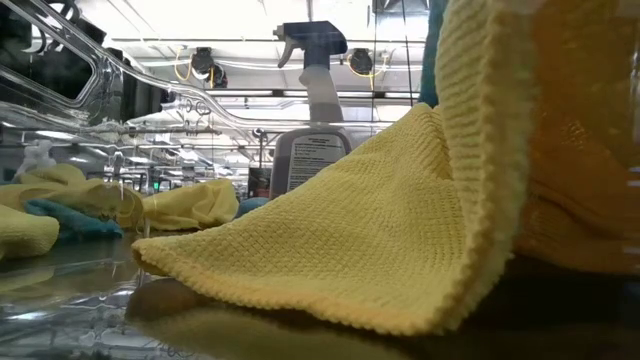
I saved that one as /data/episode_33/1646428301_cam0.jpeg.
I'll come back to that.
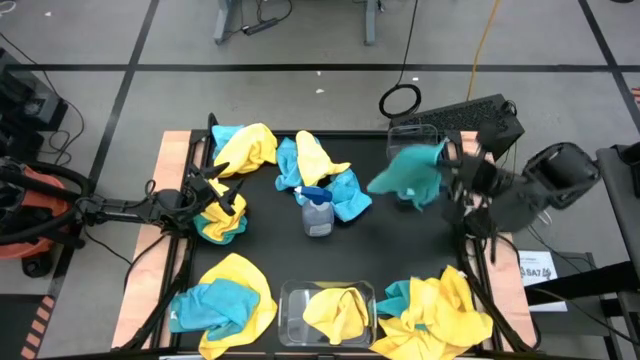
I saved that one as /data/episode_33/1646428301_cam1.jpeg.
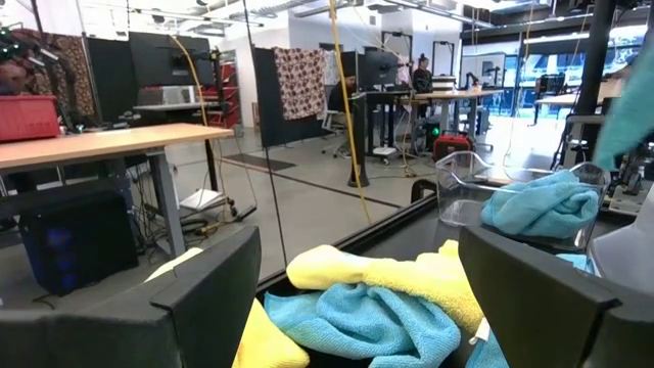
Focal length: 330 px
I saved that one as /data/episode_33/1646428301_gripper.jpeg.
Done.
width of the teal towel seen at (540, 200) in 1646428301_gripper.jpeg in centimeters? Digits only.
9.9

